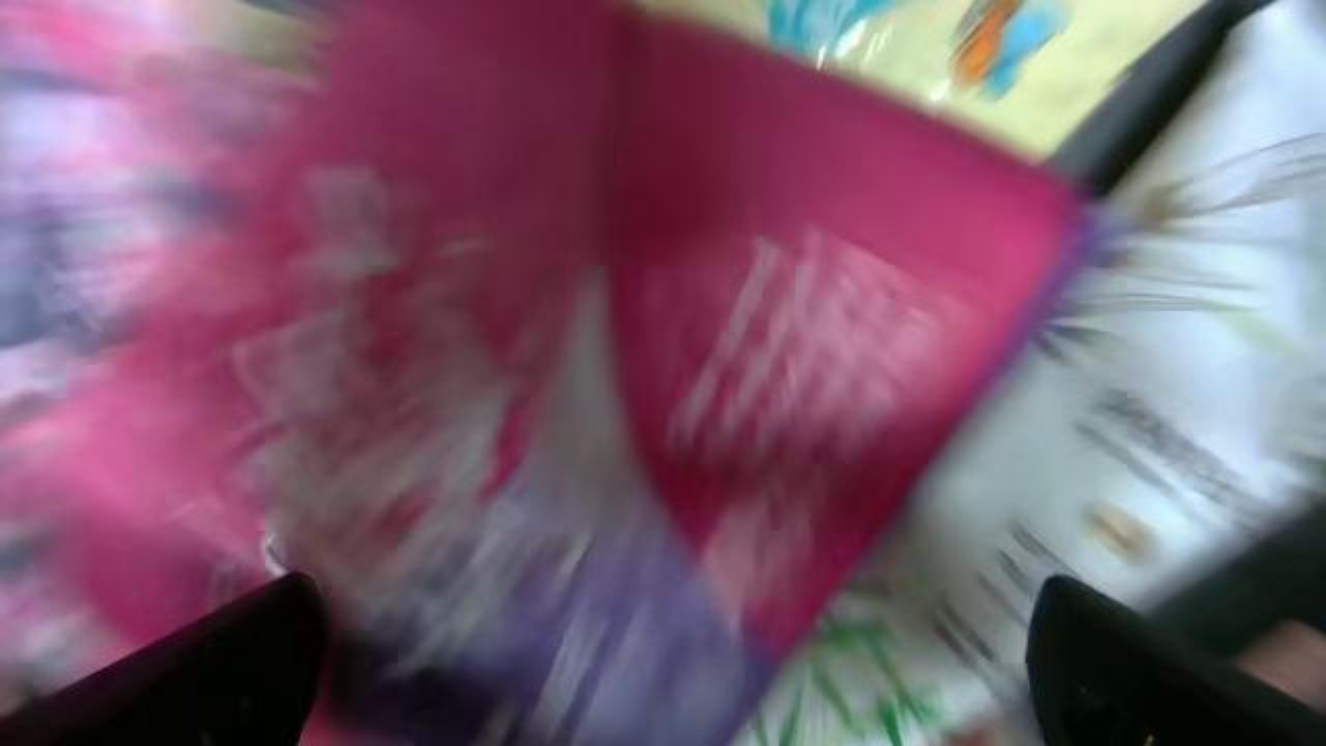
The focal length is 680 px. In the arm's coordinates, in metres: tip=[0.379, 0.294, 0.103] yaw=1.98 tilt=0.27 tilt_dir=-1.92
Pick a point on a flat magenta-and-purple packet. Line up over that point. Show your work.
Flat magenta-and-purple packet: at (622, 415)
Going straight down, the gripper lands at: (687, 533)
Error right in the image ~ -0.012 m
Error up in the image ~ 0.019 m
Image right, in the arm's axes = (cos(yaw), sin(yaw)) = (cos(1.98), sin(1.98)) = (-0.398, 0.917)
Image up, in the arm's axes = (-sin(yaw), cos(yaw)) = (-0.917, -0.398)
Move = error right * image right + error up * image up = -0.012 * (-0.398, 0.917) + 0.019 * (-0.917, -0.398) = (-0.013, -0.019) m
Goal = tip + move = (0.379, 0.294) + (-0.013, -0.019) = (0.366, 0.275) m
Length of the move = sqrt((-0.013)**2 + (-0.019)**2) = 0.023 m
Lined up before moving (within 0.02 m)? 0.023 >= 0.02, so no
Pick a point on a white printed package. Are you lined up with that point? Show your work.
White printed package: at (1161, 456)
Going straight down, the gripper lands at: (687, 533)
Error right in the image ~ 0.082 m
Error up in the image ~ 0.013 m
Image right, in the arm's axes = (cos(yaw), sin(yaw)) = (cos(1.98), sin(1.98)) = (-0.398, 0.917)
Image up, in the arm's axes = (-sin(yaw), cos(yaw)) = (-0.917, -0.398)
Move = error right * image right + error up * image up = 0.082 * (-0.398, 0.917) + 0.013 * (-0.917, -0.398) = (-0.045, 0.070) m
Goal = tip + move = (0.379, 0.294) + (-0.045, 0.070) = (0.334, 0.364) m
Length of the move = sqrt((-0.045)**2 + 0.070**2) = 0.083 m
Lined up (within 0.02 m)? 0.083 >= 0.02, so no
